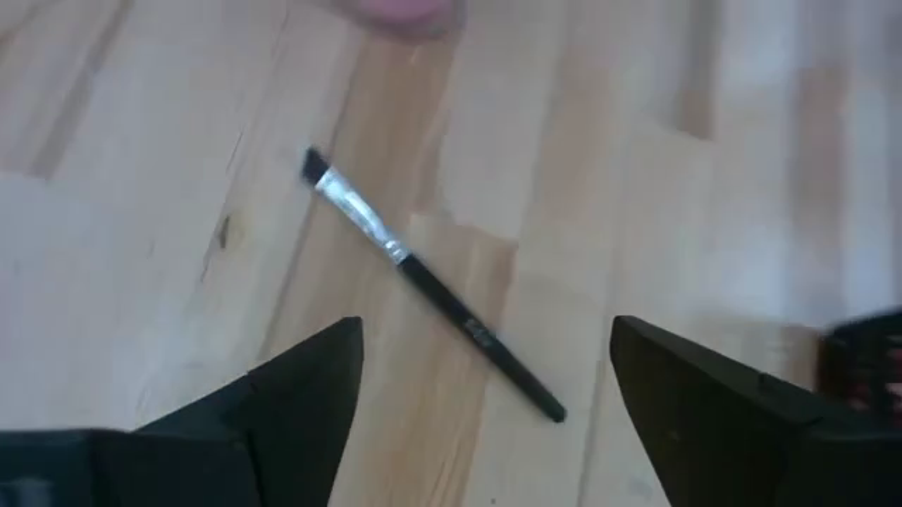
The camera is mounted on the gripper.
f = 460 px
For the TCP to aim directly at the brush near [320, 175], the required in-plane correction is six centimetres left and three centimetres up.
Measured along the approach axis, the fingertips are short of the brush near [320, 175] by six centimetres.
